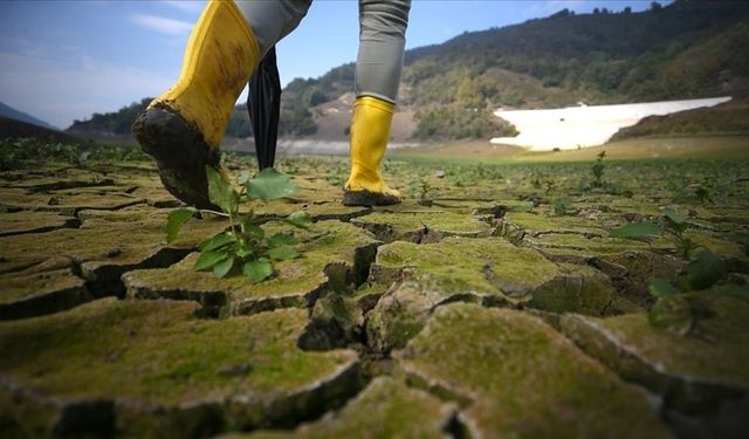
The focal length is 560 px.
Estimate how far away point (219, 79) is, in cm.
106.0
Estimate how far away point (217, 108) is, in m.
1.06
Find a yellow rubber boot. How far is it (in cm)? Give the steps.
Position in the image: (369, 153)
Endpoints: (366, 205), (371, 97)
Span in the image = sqrt((371 - 366)**2 + (205 - 97)**2) = 108 px
Physical span ~ 27.6 cm
Depth = focal length * physical span / span in the image = 560 * 27.6 / 108 = 143.1 cm
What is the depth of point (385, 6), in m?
1.35
